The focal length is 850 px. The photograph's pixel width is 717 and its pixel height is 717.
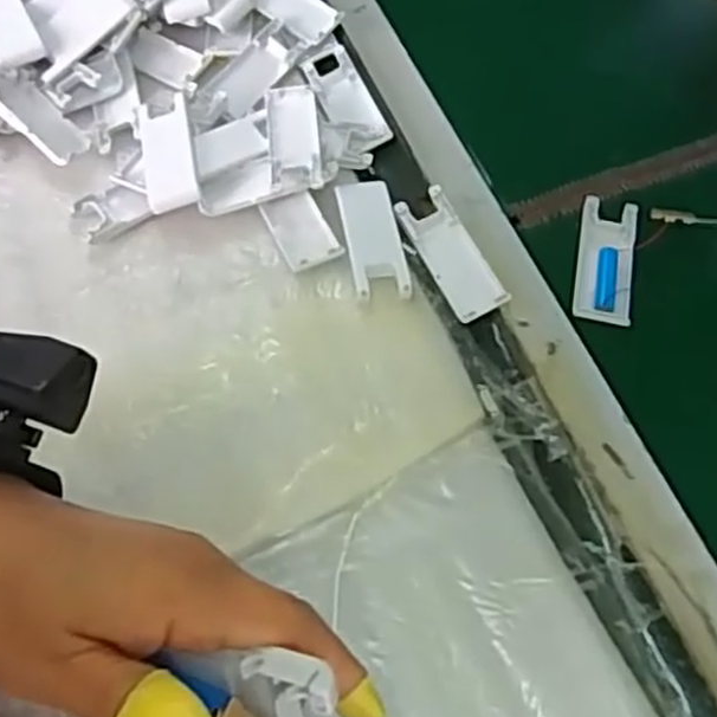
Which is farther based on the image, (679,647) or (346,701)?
(679,647)

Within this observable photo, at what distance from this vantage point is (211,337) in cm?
58.5

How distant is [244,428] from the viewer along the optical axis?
0.556 m

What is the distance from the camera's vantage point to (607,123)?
0.777m

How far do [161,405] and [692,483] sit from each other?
0.366 metres

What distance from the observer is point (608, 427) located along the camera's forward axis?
567 millimetres

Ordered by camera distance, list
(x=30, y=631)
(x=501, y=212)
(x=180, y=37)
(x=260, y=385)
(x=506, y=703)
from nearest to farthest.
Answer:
(x=30, y=631) < (x=506, y=703) < (x=260, y=385) < (x=501, y=212) < (x=180, y=37)

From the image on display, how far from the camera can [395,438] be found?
551mm

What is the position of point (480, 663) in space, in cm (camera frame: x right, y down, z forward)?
(7.0, 16.9, 50.7)

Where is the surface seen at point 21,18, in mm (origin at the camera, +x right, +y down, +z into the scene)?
(-266, -269, 648)

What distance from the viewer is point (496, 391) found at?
1.886 feet

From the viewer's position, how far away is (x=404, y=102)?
68.9cm

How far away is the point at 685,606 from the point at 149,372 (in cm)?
36.2

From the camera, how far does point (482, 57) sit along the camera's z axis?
0.805 metres

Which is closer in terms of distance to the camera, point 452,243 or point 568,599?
point 568,599

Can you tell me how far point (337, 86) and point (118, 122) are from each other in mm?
177

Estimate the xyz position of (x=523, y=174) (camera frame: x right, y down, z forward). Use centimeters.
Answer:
(15.9, -17.7, 79.6)

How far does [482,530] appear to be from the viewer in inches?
21.05

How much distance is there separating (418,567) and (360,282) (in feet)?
0.623

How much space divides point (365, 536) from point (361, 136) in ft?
0.986

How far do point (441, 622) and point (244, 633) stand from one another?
0.268 meters

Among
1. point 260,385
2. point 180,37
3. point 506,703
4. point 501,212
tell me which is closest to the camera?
point 506,703

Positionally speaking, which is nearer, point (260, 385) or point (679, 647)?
point (679, 647)
